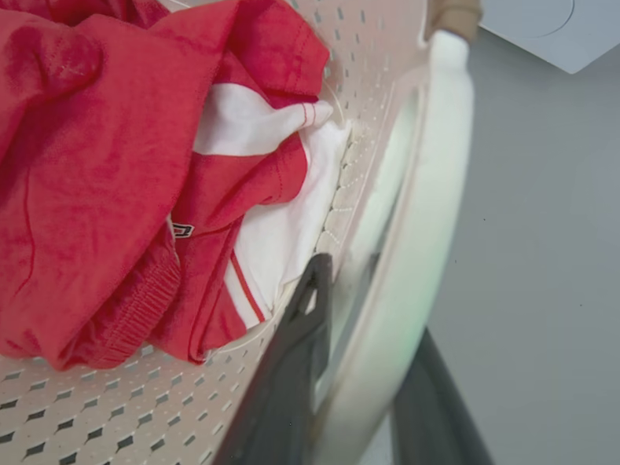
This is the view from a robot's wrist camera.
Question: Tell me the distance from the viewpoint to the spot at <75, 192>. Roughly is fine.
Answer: 0.19 metres

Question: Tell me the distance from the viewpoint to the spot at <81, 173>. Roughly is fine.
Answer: 0.19 metres

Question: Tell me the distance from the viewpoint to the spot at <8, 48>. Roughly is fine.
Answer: 0.17 metres

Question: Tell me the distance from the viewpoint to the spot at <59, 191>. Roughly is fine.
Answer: 0.19 metres

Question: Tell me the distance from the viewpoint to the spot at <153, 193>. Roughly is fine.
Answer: 0.18 metres

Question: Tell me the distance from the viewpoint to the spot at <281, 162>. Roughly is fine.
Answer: 0.22 metres

